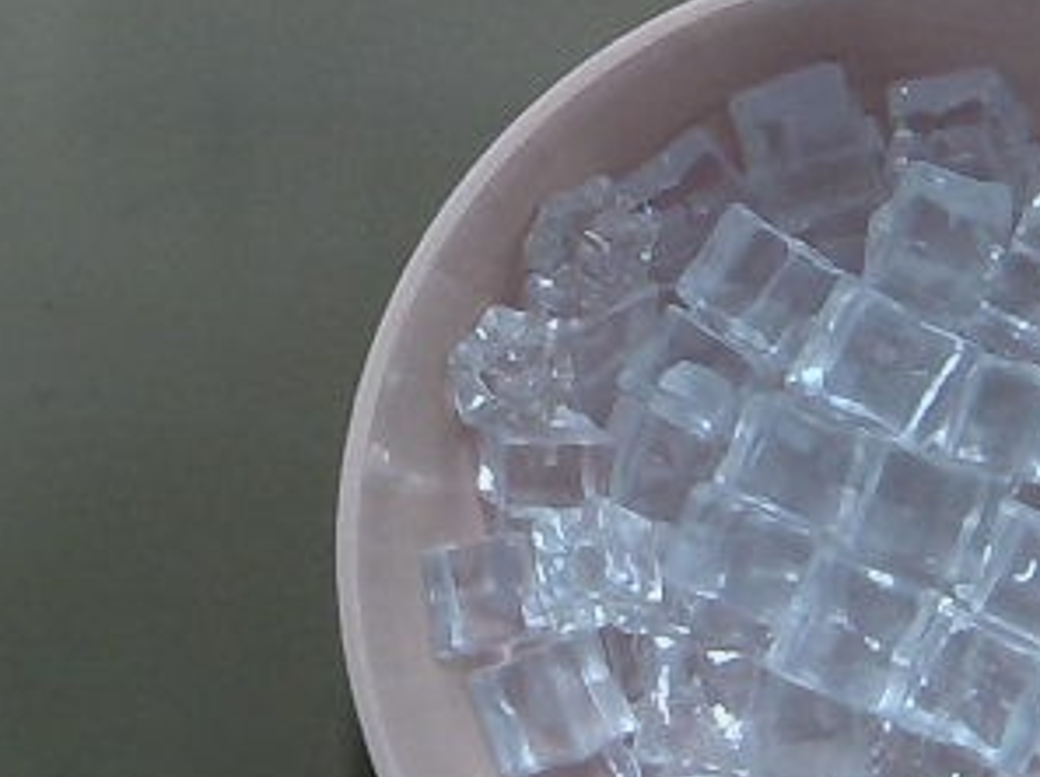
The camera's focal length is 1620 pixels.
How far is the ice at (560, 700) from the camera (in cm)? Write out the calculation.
Physical size ≈ 2.6 cm
Edge pixels: (486, 727), (614, 681)
Apparent size = √((614 − 486)² + (727 − 681)²) = 136 px
Distance from the camera = focal length × physical size ÷ apparent size = 1620 × 2.6 ÷ 136 = 31.0 cm
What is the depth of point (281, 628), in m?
0.371
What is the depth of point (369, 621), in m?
0.277
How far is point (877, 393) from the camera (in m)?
0.304
